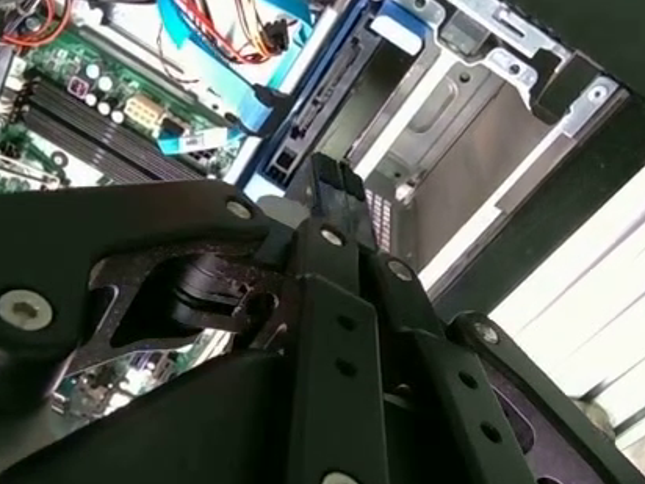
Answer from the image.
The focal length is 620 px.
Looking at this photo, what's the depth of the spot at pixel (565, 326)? 430 mm
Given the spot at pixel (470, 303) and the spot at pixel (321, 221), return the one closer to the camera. the spot at pixel (321, 221)
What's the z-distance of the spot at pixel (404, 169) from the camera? 383 mm
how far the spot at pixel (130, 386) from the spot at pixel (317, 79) 358 mm
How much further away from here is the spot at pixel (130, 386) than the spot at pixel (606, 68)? 310 mm
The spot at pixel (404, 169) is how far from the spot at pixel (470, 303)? 175 mm
